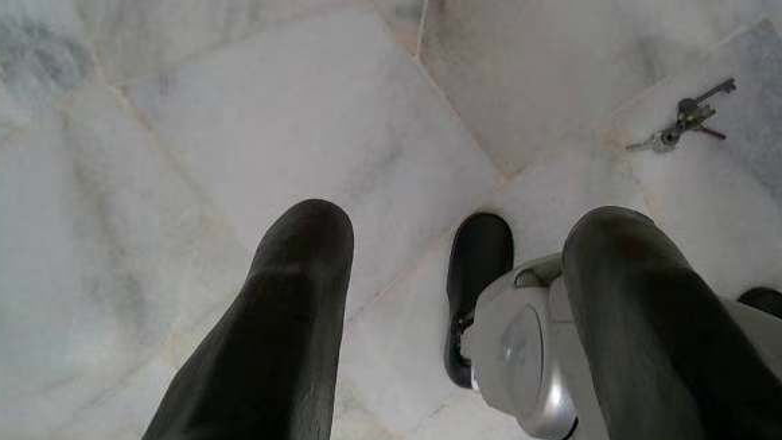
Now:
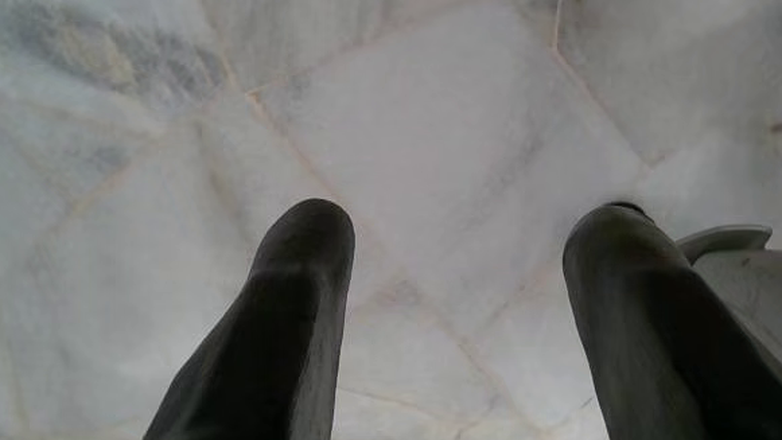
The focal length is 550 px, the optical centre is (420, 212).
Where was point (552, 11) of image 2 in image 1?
[416, 21]
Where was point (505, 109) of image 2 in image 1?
[367, 115]
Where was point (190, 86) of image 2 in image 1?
[57, 77]
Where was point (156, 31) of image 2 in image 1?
[25, 20]
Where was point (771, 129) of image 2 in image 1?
[626, 148]
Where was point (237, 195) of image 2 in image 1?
[101, 187]
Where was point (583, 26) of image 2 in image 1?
[446, 37]
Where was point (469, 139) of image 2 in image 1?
[330, 143]
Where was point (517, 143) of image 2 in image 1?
[377, 149]
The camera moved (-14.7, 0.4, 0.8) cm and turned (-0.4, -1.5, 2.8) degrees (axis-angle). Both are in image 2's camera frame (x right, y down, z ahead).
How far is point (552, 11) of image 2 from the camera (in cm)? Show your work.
In image 1: (416, 21)
Lens distortion: small
With the camera's turn undone = (416, 21) rotated by (0.4, 1.5, -2.8) degrees = (421, 17)
Parallax in x = 421 - 552 = -131 px
Pixels from centre = 421 - 420 = 1 px
Depth = (focal length * move right - pixels from centre * move ahead) / parallax = (550 * (-14.7) - 1 * 0.8) / (-131) = (-8085 - 0.8) / (-131) = -8085.8 / (-131) = 61.7 cm
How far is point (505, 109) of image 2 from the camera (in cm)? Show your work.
In image 1: (367, 115)
Lens distortion: small
With the camera's turn undone = (367, 115) rotated by (0.4, 1.5, -2.8) degrees = (377, 114)
Parallax in x = 377 - 505 = -128 px
Pixels from centre = 377 - 420 = -43 px
Depth = (focal length * move right - pixels from centre * move ahead) / parallax = (550 * (-14.7) - (-43) * 0.8) / (-128) = (-8085 - (-34.4)) / (-128) = -8050.6 / (-128) = 62.9 cm
